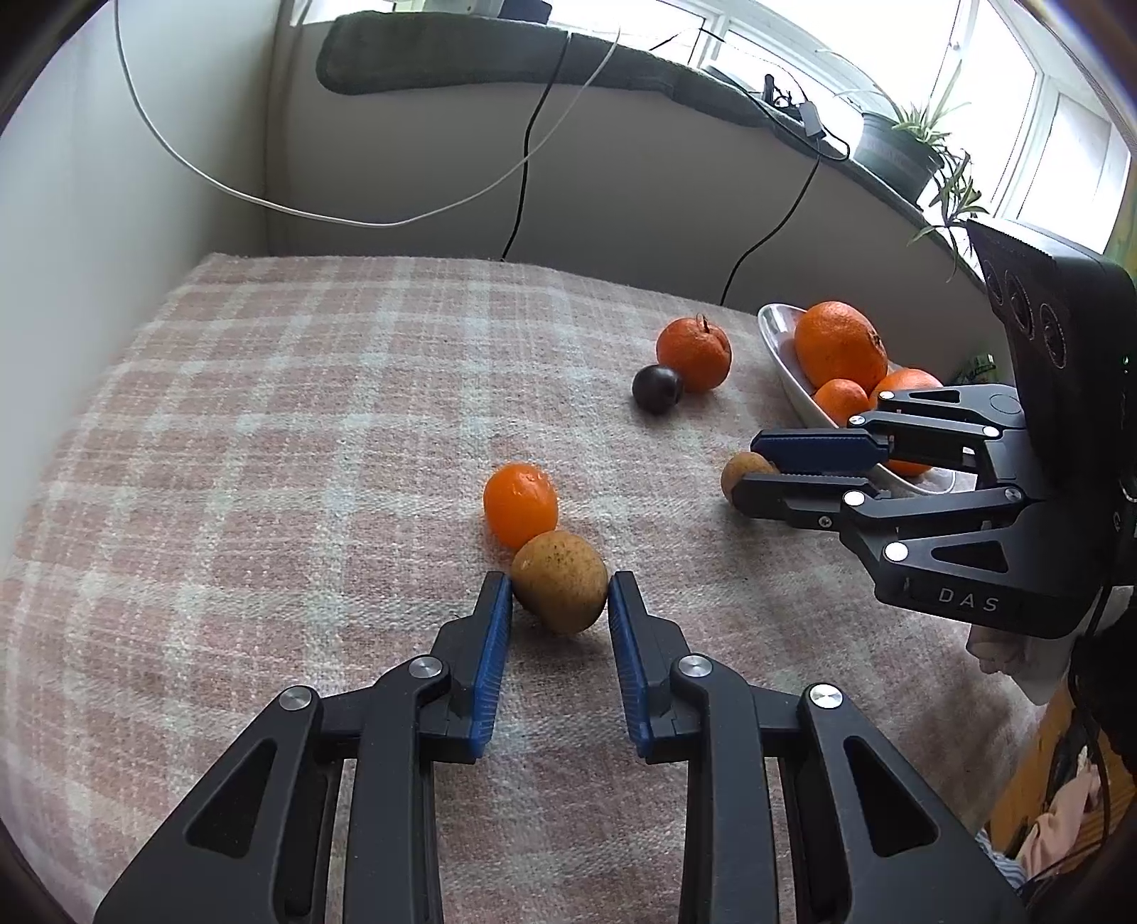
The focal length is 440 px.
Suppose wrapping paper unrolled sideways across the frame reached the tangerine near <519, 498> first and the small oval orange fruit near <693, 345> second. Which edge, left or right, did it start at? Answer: left
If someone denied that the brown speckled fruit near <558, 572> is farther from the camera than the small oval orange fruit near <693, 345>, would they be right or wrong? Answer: right
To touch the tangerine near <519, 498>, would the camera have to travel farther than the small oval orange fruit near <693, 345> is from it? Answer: no
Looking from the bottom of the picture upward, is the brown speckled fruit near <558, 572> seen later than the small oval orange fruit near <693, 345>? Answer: no
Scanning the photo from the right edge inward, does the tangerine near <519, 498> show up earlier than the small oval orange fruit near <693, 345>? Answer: no
